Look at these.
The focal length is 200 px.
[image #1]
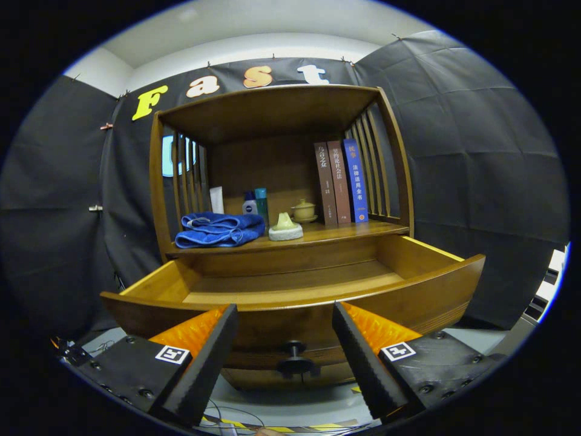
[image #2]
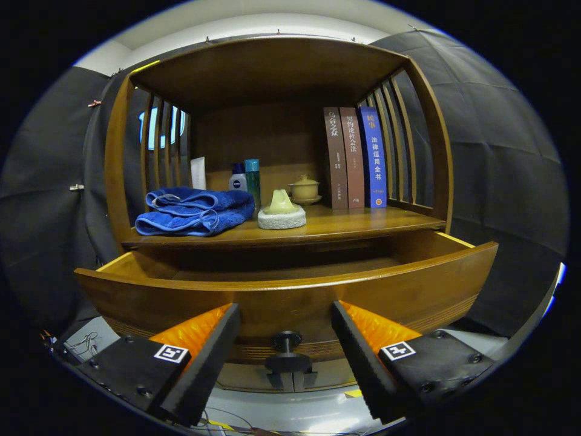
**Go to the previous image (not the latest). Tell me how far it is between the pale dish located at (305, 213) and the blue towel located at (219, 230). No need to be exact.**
About 0.29 m

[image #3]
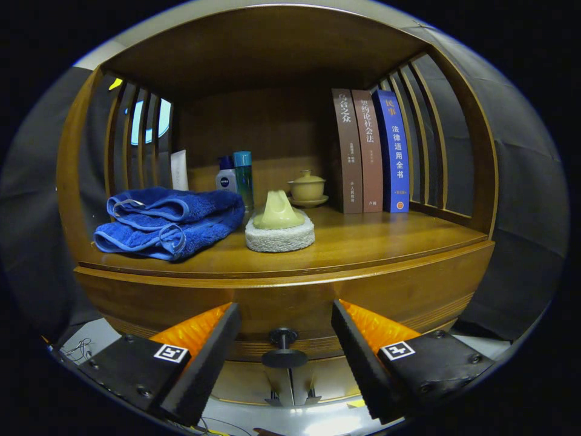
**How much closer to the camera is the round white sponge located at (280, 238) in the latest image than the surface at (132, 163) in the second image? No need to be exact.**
0.59 m

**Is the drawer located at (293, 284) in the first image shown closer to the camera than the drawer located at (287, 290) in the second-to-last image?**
No

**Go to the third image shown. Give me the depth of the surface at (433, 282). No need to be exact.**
About 0.14 m

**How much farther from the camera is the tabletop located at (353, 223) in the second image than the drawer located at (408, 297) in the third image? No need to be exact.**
0.15 m

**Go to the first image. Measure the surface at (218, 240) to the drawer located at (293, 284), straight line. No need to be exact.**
About 0.20 m

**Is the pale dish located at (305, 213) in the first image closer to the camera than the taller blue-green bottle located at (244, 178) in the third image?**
No

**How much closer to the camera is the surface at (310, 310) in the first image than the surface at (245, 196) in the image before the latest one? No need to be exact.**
0.24 m

